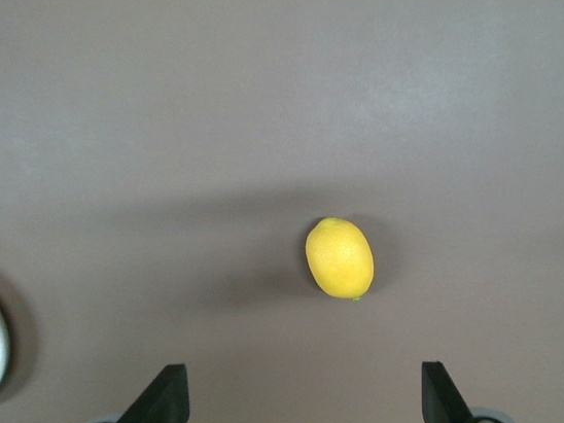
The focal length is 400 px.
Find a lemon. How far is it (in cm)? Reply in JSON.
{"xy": [340, 257], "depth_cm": 38.7}
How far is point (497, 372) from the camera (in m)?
0.465
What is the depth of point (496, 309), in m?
0.449
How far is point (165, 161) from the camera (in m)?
0.425
